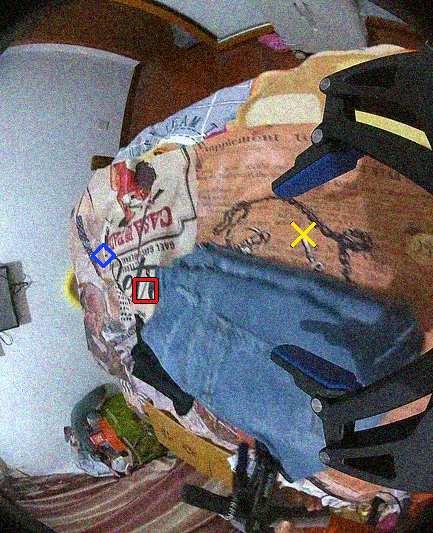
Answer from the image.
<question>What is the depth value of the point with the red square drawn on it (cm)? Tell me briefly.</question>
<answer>Maybe 36.3cm.</answer>
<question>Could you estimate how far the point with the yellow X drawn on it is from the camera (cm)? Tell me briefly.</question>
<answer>Somewhere near 19.2cm.</answer>
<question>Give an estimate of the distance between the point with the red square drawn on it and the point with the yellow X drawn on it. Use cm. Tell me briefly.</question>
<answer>Around 28.9cm.</answer>
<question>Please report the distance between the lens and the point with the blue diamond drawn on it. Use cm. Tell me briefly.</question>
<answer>It's roughly 52.3cm from the lens.</answer>
